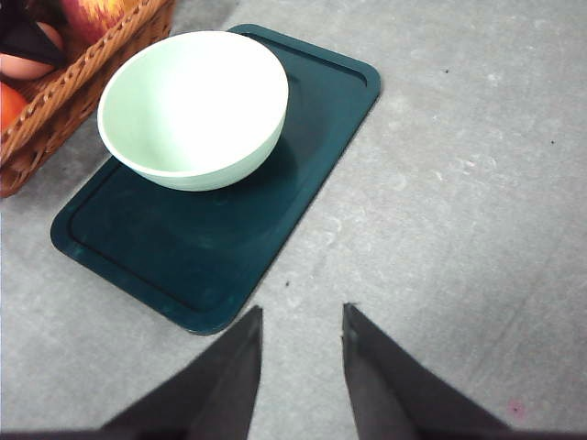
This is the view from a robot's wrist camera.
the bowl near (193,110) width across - 13 cm.
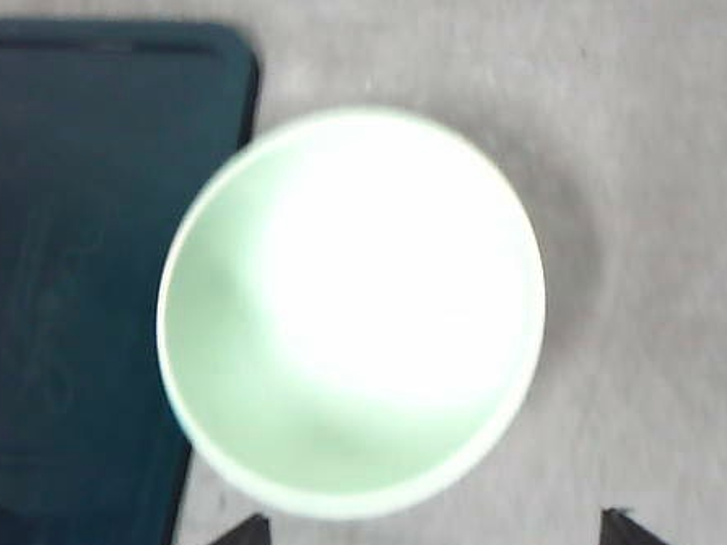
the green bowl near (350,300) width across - 14 cm.
